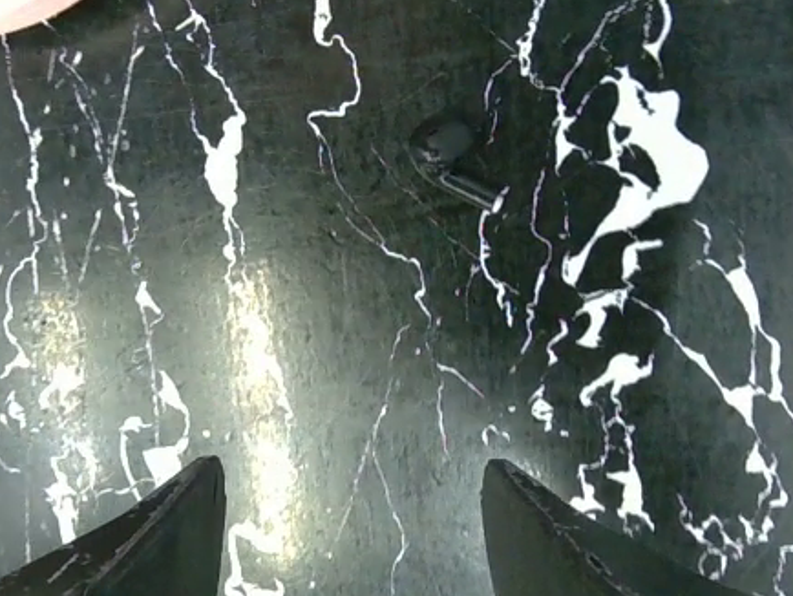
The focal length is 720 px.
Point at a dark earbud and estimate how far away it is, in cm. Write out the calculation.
Pixel: (444, 139)
Edge pixels: (429, 118), (470, 202)
Size in pixels = sqrt((470 - 429)**2 + (202 - 118)**2) = 93 px
True size ~ 2.7 cm
Depth = focal length * true size / size in pixels = 720 * 2.7 / 93 = 20.9 cm
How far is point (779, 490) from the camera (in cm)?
21.2
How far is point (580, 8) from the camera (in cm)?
18.9
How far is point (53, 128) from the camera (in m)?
0.232
